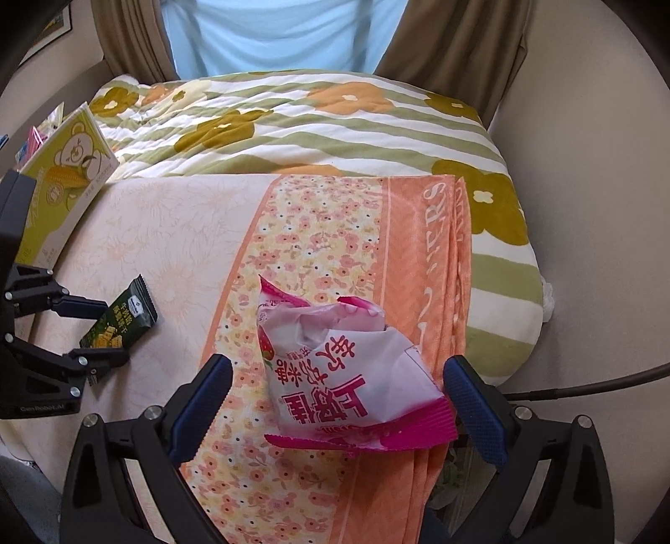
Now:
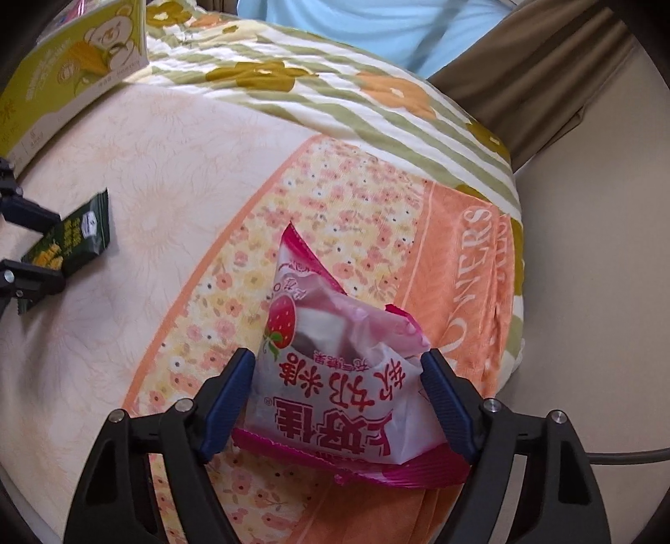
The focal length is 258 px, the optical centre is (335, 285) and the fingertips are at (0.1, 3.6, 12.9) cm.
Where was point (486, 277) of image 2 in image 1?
[445, 244]
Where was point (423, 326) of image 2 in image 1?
[405, 305]
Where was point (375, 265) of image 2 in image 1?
[349, 270]
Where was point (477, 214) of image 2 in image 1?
[434, 189]
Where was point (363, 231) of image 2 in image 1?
[332, 246]
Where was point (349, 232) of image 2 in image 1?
[321, 250]
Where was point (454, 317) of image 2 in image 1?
[426, 288]
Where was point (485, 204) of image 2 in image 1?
[440, 177]
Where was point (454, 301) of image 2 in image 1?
[427, 274]
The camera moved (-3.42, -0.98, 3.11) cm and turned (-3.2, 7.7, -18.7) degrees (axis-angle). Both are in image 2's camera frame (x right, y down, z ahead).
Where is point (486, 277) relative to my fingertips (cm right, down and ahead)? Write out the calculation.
Match in image 1: (445, 244)
Lens distortion: too large to triangulate
Estimated depth ≈ 14.0 cm
Right of the camera ≈ 9.4 cm
Down from the camera ≈ -0.5 cm
From the fingertips = (right, down, depth) - fingertips = (9.4, -0.5, 14.0) - (0.1, 3.6, 12.9) = (9.3, -4.1, 1.1) cm
Is that point where the fingertips would close? no
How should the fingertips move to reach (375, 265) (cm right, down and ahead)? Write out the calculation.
Match in image 1: (349, 270)
Lens distortion: small
With the camera's turn undone = (349, 270) rotated by (3.2, -7.7, 18.7) degrees = (321, 255)
Parallax in x = 321 - 375 = -54 px
Pixels from centre = 321 - 335 = -14 px
Depth = (focal length × move right - pixels from centre × move ahead) / parallax = (258 × (-3.42) - (-14) × 3.11) / (-54) = (-882.36 - (-43.54)) / (-54) = -838.82 / (-54) = 15.5 cm
Right of the camera = (x - centre x) × depth / focal length = (375 - 335) × 15.5 / 258 = 2.4 cm
Down from the camera = (y - centre y) × depth / focal length = (265 - 285) × 15.5 / 258 = -1.2 cm
From the fingertips = (right, down, depth) - fingertips = (2.4, -1.2, 15.5) - (0.1, 3.6, 12.9) = (2.3, -4.8, 2.6) cm
Is that point where the fingertips would close? no
